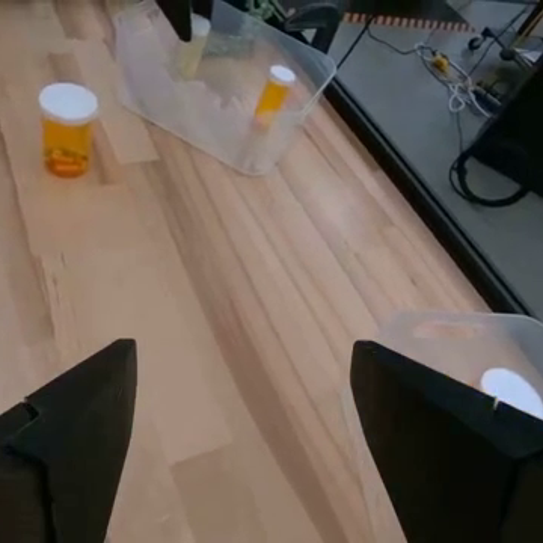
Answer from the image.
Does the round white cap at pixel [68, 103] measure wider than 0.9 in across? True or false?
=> True
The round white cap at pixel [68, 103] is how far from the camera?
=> Approximately 15.0 in
